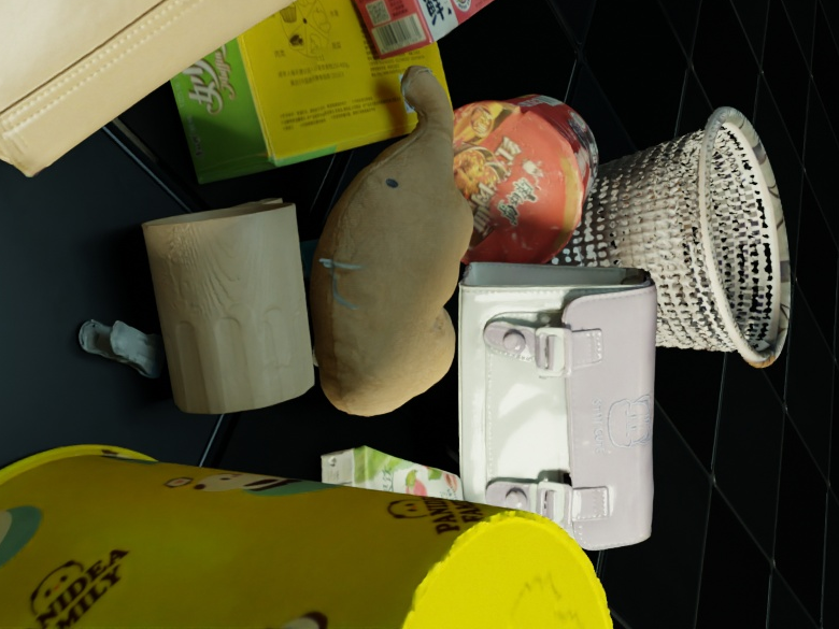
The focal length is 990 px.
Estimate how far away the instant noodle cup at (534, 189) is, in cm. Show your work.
Edge pixels: (527, 95), (527, 264)
Physical size ~ 13.6 cm
Size in pixels = 264 - 95 = 169 px
Distance from the camera = focal length * physical size / size in pixels = 990 * 13.6 / 169 = 79.7 cm
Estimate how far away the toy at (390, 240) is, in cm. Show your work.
Edge pixels: (417, 66), (368, 417)
Physical size ~ 22.7 cm
Size in pixels = sqrt((417 - 368)**2 + (417 - 66)**2) = 354 px
Distance from the camera = focal length * physical size / size in pixels = 990 * 22.7 / 354 = 63.5 cm
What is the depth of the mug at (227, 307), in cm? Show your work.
Edge pixels: (216, 209), (253, 409)
Physical size ~ 11.7 cm
Size in pixels = sqrt((253 - 216)**2 + (409 - 209)**2) = 203 px
Distance from the camera = focal length * physical size / size in pixels = 990 * 11.7 / 203 = 57.1 cm
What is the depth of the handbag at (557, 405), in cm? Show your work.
Edge pixels: (581, 266), (581, 547)
Physical size ~ 20.8 cm
Size in pixels = 547 - 266 = 281 px
Distance from the camera = focal length * physical size / size in pixels = 990 * 20.8 / 281 = 73.3 cm
